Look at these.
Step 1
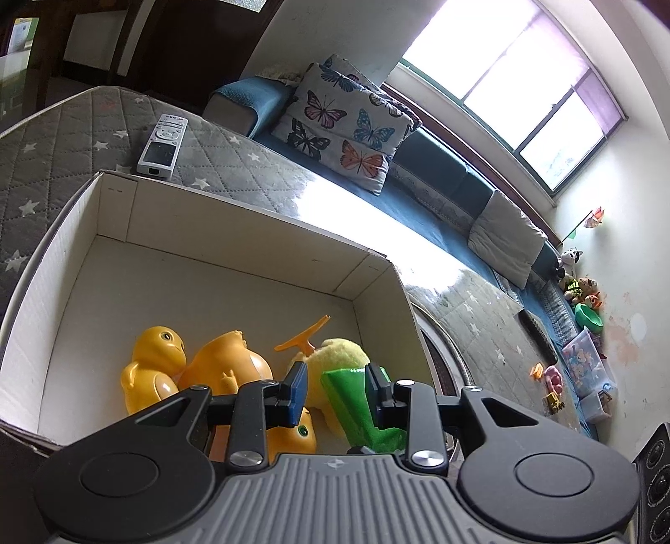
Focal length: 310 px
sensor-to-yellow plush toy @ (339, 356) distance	209 mm.
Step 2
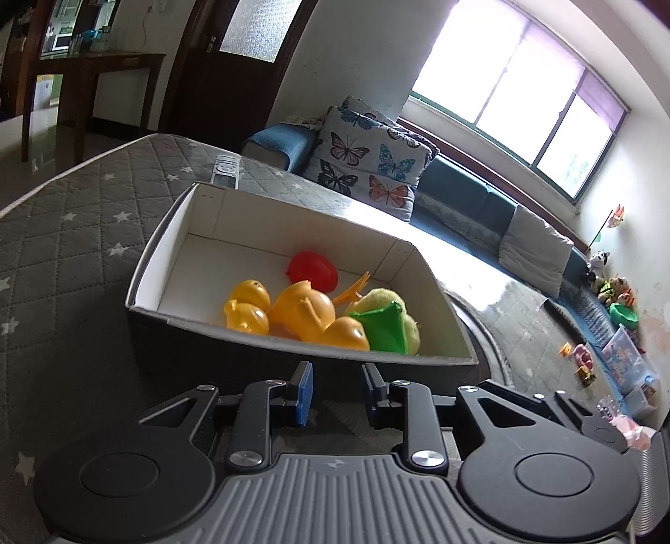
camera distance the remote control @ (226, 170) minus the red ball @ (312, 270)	137 mm.
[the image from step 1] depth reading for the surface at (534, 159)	2322 mm.
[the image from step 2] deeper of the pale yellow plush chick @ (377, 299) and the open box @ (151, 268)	The pale yellow plush chick.
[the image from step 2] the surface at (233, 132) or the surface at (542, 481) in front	The surface at (542, 481).
